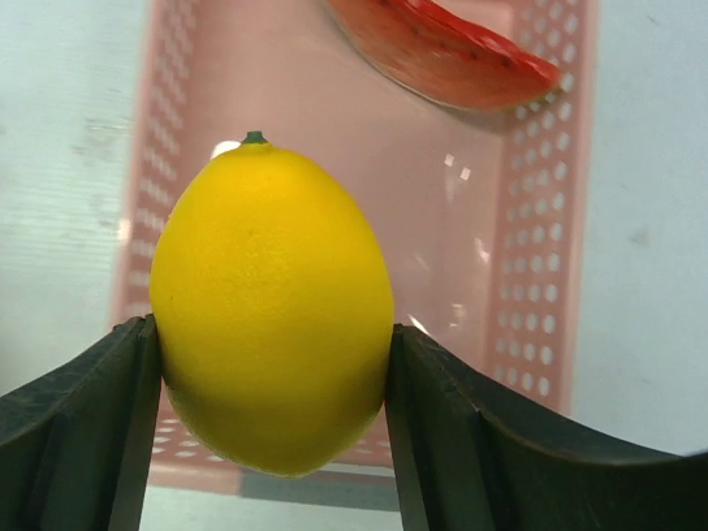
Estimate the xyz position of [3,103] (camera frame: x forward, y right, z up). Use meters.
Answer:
(0.312, -0.209, 0.097)

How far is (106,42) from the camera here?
1.060 feet

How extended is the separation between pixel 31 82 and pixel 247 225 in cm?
27.1

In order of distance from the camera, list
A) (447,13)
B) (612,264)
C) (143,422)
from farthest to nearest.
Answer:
1. (612,264)
2. (447,13)
3. (143,422)

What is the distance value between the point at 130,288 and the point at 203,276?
0.14 m

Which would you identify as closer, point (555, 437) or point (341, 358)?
point (555, 437)

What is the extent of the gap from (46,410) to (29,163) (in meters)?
0.29

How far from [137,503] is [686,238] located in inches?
14.34

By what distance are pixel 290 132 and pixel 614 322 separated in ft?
0.75

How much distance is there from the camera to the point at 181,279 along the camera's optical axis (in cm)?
12.8

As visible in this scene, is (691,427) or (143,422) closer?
(143,422)

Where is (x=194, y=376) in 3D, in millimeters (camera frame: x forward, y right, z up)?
(129, -37, -26)

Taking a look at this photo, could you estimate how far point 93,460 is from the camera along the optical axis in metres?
0.09

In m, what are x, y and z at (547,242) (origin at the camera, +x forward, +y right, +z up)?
(0.292, 0.094, 0.011)

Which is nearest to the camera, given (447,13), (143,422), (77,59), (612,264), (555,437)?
(555,437)

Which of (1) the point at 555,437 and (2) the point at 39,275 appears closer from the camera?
(1) the point at 555,437

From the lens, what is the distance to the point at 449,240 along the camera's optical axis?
0.35 metres

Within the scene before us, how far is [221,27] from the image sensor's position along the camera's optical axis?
1.086 ft

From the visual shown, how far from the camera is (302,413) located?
0.13 meters

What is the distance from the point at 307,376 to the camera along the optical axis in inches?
5.05

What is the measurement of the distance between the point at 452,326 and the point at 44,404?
0.28 m

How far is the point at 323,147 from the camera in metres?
0.34

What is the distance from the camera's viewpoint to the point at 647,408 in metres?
0.36
